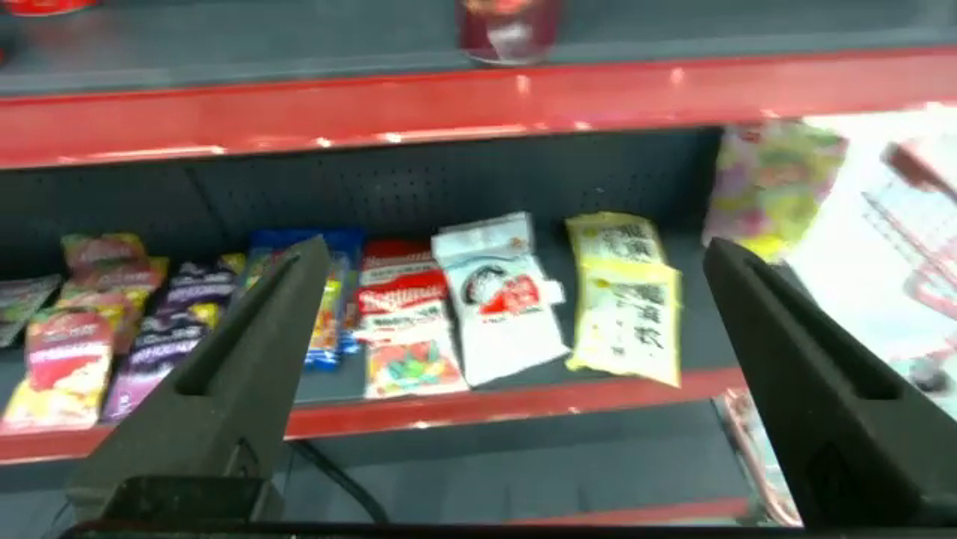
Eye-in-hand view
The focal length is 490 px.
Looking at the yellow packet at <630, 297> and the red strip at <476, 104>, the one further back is the yellow packet.
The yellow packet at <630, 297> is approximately 13.1 cm in width.
